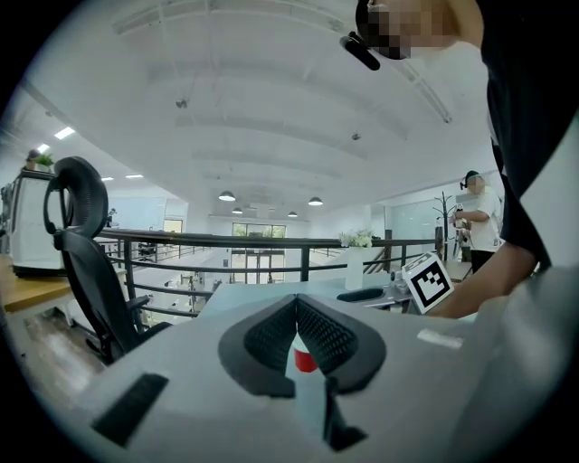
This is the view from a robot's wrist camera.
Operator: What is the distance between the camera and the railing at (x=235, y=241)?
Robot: 34.3in
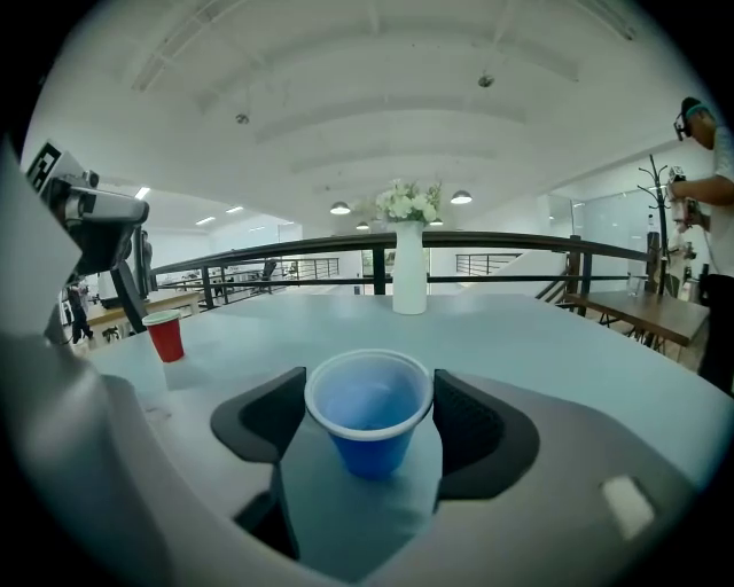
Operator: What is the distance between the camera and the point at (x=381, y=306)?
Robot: 21.5in
